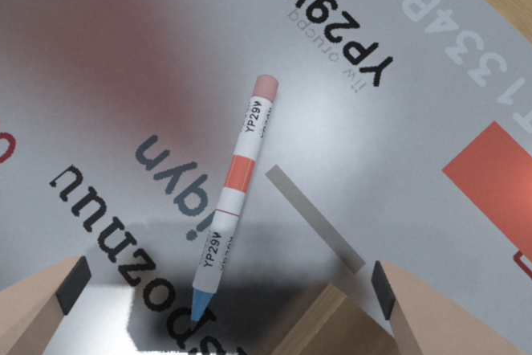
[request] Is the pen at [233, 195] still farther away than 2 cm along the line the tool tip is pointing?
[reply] yep
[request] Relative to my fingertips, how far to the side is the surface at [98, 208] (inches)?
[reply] Around 2.4 in left.
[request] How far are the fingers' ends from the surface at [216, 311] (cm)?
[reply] I estimate 3.6 cm.
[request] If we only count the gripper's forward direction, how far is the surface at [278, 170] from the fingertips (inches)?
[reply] 1.8 in more.
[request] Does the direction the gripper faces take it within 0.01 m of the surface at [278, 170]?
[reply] nope
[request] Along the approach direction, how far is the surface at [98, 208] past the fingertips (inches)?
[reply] 1.4 in forward.
